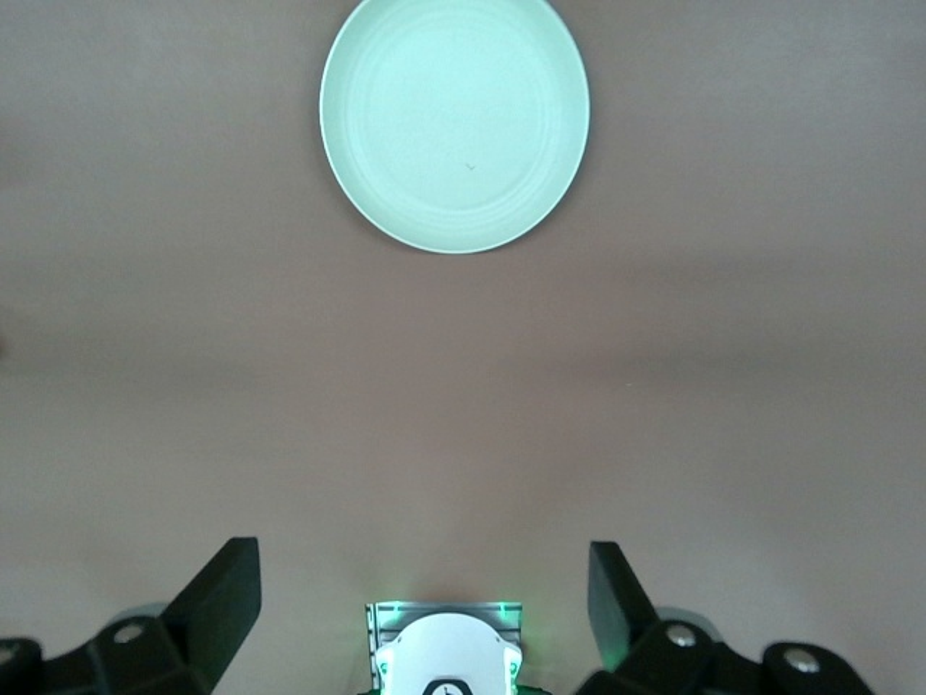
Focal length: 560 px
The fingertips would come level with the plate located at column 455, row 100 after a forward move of thirty-five centimetres.
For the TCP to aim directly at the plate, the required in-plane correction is zero centimetres to the right and twenty-four centimetres up.
